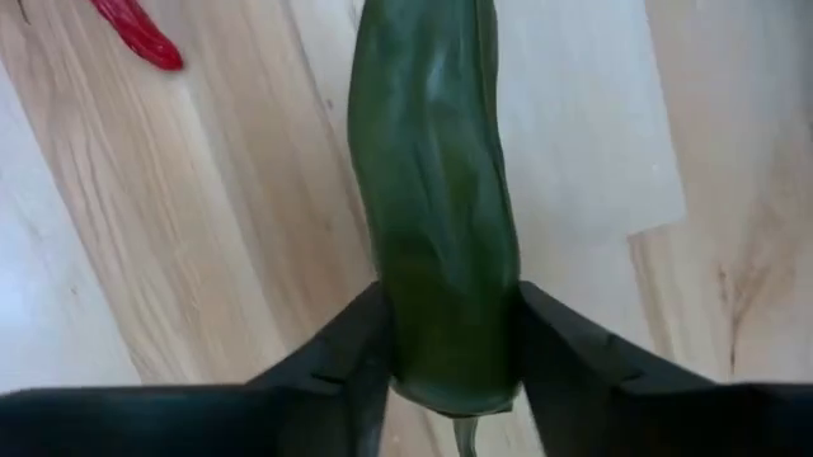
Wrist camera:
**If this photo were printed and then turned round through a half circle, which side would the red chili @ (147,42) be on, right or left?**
right

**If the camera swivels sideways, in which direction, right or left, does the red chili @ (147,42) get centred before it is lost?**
left

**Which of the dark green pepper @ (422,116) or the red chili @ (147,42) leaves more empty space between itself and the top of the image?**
the dark green pepper

